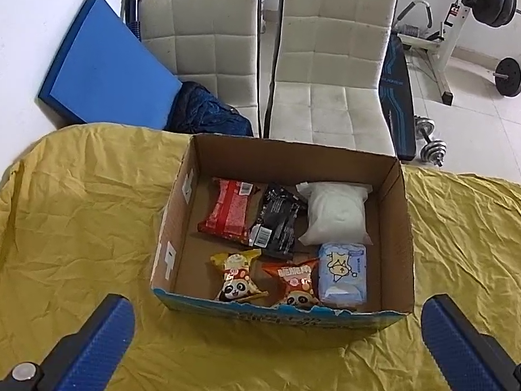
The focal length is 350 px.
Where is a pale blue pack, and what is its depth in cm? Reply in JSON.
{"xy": [343, 273], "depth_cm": 49.5}
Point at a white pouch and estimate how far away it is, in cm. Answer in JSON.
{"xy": [335, 213], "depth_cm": 52.0}
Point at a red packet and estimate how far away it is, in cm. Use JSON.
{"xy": [228, 210], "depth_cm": 53.1}
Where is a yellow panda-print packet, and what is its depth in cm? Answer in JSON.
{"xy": [236, 273], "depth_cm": 47.4}
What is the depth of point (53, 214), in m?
0.527
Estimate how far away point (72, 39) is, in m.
0.608
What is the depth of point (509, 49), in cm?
204.5
